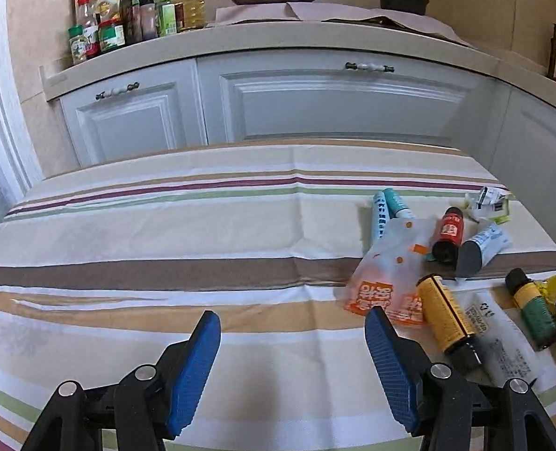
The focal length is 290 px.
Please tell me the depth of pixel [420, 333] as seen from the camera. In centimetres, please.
16.0cm

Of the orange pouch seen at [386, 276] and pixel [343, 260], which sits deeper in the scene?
pixel [343, 260]

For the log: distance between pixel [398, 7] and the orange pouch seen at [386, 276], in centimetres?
95.0cm

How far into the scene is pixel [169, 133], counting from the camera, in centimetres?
65.0cm

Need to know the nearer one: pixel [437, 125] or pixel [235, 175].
pixel [235, 175]

